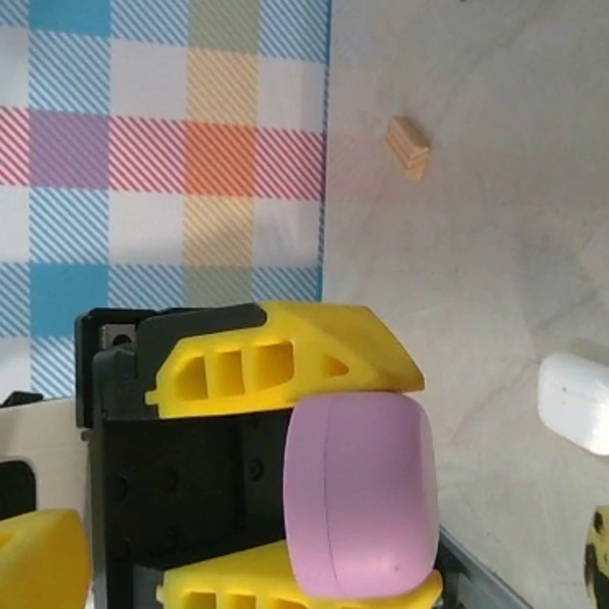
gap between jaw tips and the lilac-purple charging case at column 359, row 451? Something like 26 millimetres.
